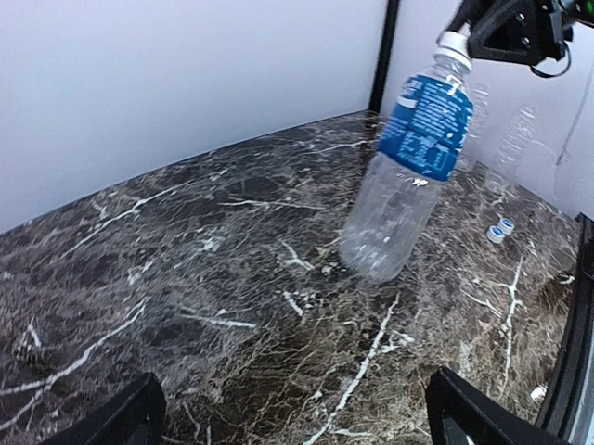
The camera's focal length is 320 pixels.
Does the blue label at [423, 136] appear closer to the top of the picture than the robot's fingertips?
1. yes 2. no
1
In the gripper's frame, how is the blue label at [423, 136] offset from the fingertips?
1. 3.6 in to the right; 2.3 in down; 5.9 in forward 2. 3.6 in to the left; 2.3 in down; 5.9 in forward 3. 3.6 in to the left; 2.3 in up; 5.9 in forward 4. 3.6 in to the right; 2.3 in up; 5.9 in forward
4
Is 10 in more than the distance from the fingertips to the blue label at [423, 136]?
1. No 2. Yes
2
